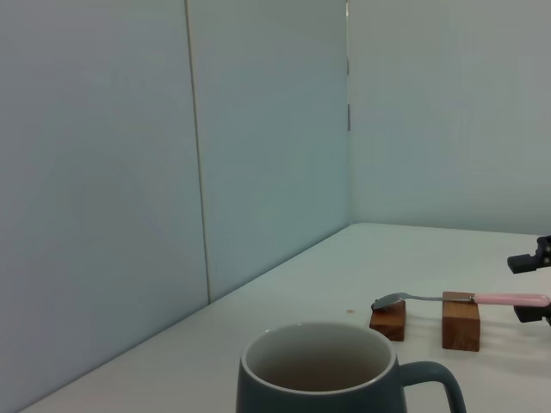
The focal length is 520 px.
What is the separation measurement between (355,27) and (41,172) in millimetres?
615

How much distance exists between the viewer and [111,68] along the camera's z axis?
0.446 m

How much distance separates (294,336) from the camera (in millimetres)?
296

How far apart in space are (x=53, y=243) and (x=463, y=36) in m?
0.651

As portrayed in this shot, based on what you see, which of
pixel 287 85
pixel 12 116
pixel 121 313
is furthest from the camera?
pixel 287 85

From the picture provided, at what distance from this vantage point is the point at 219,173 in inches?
23.00

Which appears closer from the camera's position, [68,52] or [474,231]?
[68,52]

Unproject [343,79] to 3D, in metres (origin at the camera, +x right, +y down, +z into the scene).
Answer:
(0.118, -0.209, 0.849)

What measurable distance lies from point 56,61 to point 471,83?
2.002 ft

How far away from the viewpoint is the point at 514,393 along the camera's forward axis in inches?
14.81

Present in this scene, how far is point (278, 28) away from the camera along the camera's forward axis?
669 mm

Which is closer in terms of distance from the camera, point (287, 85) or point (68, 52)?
point (68, 52)

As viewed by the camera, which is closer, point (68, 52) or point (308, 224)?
point (68, 52)

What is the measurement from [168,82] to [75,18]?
0.111 metres

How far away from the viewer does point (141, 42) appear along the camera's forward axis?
0.472m

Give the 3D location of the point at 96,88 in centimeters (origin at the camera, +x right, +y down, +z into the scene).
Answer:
(-14.2, -9.9, 43.5)

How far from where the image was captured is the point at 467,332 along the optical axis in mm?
435

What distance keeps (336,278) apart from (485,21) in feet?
1.448

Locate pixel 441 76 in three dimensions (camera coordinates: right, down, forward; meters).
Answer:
(0.263, -0.203, 0.810)

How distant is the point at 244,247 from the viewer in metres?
0.639

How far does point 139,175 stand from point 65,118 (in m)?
0.091

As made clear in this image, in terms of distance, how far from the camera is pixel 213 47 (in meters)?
0.561

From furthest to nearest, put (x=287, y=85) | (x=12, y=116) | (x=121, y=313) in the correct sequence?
(x=287, y=85), (x=121, y=313), (x=12, y=116)
